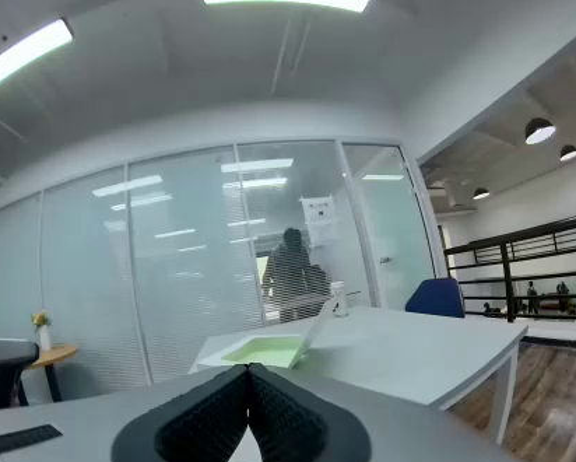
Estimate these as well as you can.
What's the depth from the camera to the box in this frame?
0.72 m.
